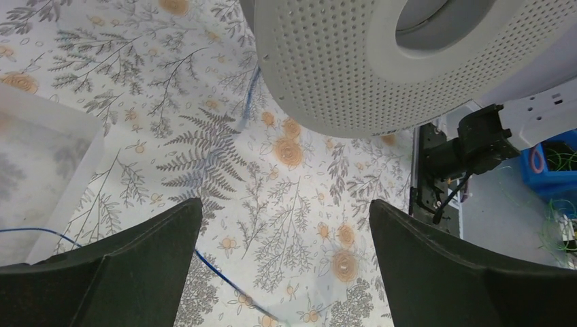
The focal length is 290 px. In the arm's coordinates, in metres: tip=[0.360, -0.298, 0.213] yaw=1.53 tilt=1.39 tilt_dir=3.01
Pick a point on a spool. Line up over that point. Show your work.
Spool: pixel (381, 69)
Where the gripper would land: (200, 264)
Offset right in the picture: about 0.037 m
Offset up in the picture: about 0.071 m
Picture right, in the arm's axes = (cos(yaw), sin(yaw)) = (cos(1.53), sin(1.53)) = (0.041, 0.999)
Picture up, in the arm's axes = (-sin(yaw), cos(yaw)) = (-0.999, 0.041)
Move = offset right * picture right + offset up * picture up = 0.037 * (0.041, 0.999) + 0.071 * (-0.999, 0.041) = (-0.069, 0.040) m
New position = tip + move = (0.360, -0.298) + (-0.069, 0.040) = (0.291, -0.258) m
Length of the move = sqrt((-0.069)^2 + 0.040^2) = 0.080 m
Already lined up (within 0.02 m)? 0.080 >= 0.02, so no
